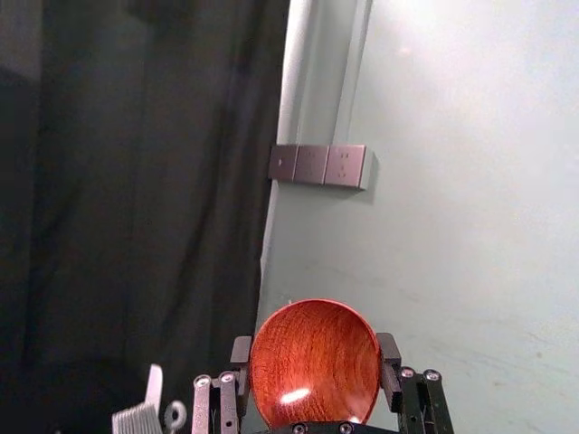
- how far between pixel column 379, row 263 and pixel column 44, row 175
Report lengths in cm. Just the number.
= 67.1
- Tell me the distance from the viewpoint to pixel column 44, row 175. Report lengths in cm. Just the number.
= 66.5
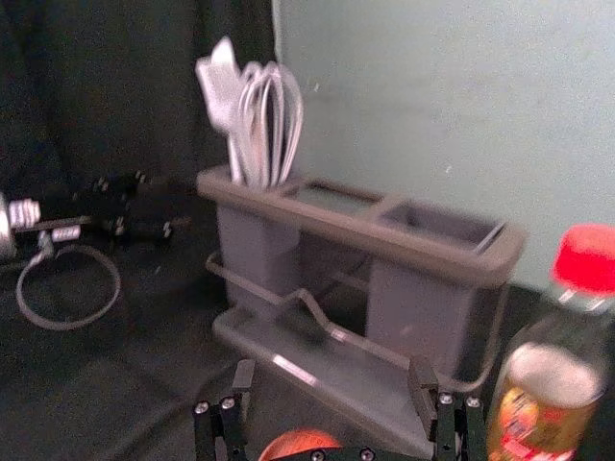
- how far between pixel column 118, row 115 and pixel column 141, row 34
Report lengths in cm. Just the number.
= 16.4
- Tell me the distance from the viewpoint to pixel column 329, row 183. Report lengths in cm. Just the number.
= 29.1
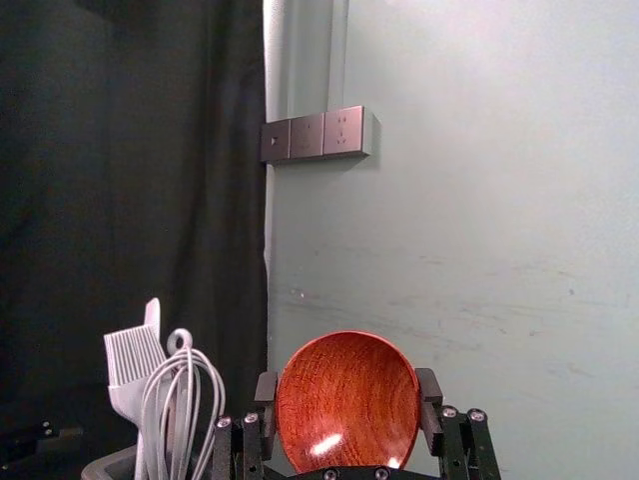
- how far between pixel column 458, row 127 and pixel column 240, row 161
Report lengths in cm. Just the number.
= 46.2
- Tell me the distance from the viewpoint to pixel column 17, row 138. Report lengths in cm. Just the number.
= 64.2
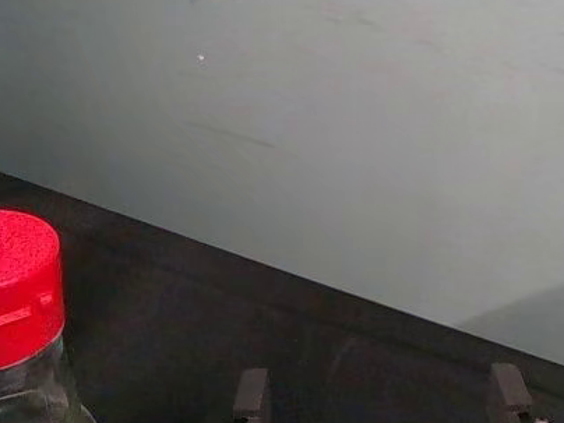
- how far between pixel column 327, row 98 and pixel column 257, row 215
Report lengths in cm. Just the number.
= 20.3
- Tell me the distance from the viewpoint to pixel column 499, row 288. Report lengths in cm. Just the number.
= 69.8
